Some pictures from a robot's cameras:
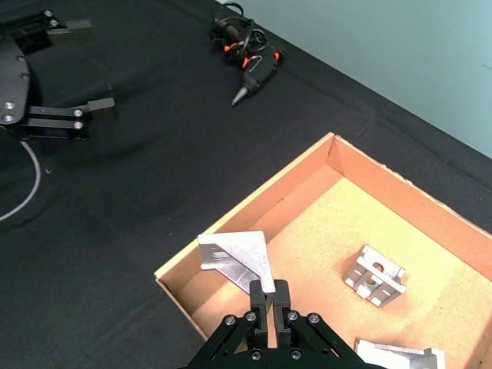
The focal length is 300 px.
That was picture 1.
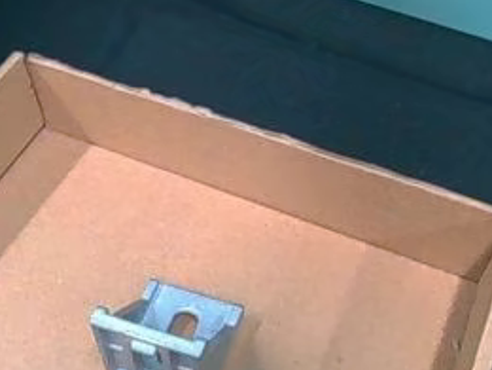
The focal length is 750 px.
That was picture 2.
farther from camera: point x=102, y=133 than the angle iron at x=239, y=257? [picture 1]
yes
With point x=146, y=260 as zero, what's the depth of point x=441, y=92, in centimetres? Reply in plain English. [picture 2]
by 6 cm
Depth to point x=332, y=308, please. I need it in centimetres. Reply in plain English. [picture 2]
It's 27 cm away.
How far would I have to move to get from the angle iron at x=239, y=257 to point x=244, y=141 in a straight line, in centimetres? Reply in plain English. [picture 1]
approx 20 cm
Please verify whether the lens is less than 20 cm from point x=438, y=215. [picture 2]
no
